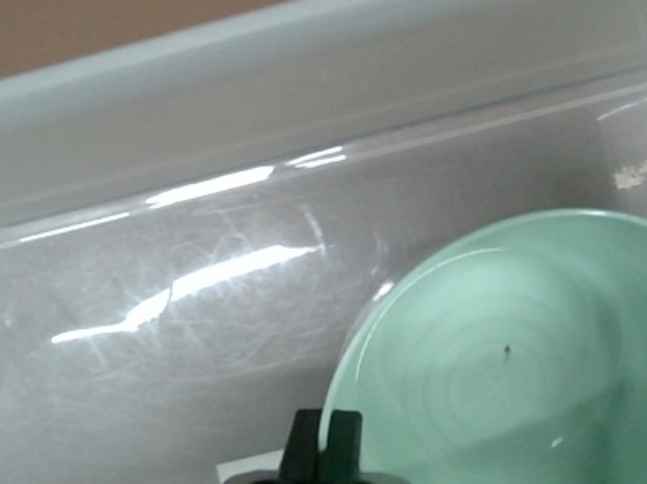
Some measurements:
Give a pixel on the bowl, and its distance along the optical axis in cm. (Use n/a if it's out of view.)
column 571, row 391, 18.7 centimeters
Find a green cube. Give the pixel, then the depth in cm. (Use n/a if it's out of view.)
n/a
So how far away from us is the spot at column 365, row 239 in this picture? In cm, please.
It's 20.4 centimeters away.
Give a pixel on any tub, and its distance along the optical axis in cm. (Use n/a if it's out of view.)
column 165, row 115, 14.1 centimeters
